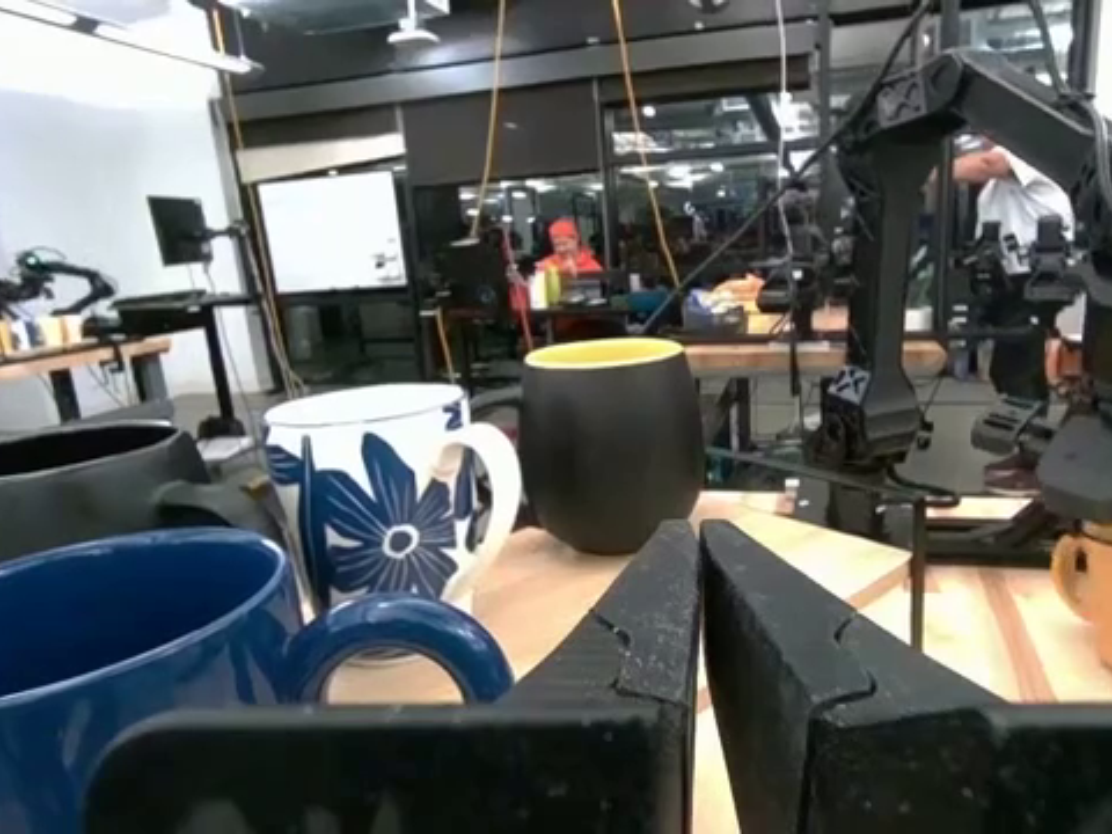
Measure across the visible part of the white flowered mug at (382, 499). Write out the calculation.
Physical span ≈ 9.1 cm
Endpoints: (281, 499), (520, 499)
Span in pixels = 520 - 281 = 239 px
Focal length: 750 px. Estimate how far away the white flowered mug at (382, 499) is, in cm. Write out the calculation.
Depth = focal length * physical span / span in pixels = 750 * 9.1 / 239 = 28.6 cm
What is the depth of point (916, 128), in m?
0.579
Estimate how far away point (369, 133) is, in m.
4.868
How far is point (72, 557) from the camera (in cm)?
19.6
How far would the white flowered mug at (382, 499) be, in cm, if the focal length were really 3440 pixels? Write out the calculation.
Depth = focal length * physical span / span in pixels = 3440 * 9.1 / 239 = 131.0 cm
